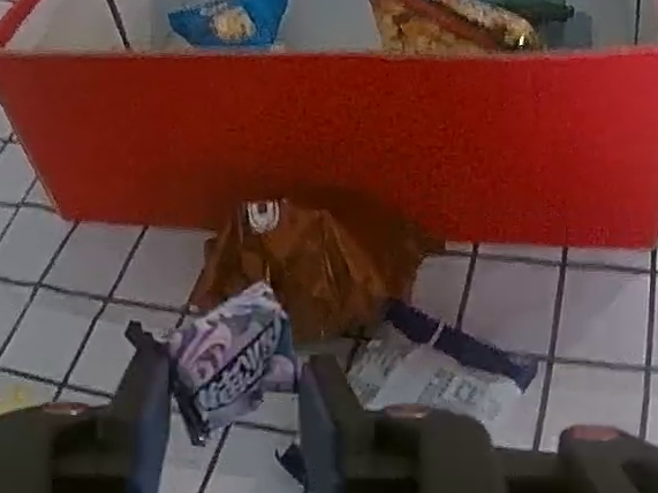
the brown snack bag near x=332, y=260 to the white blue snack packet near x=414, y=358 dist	4.7 centimetres.
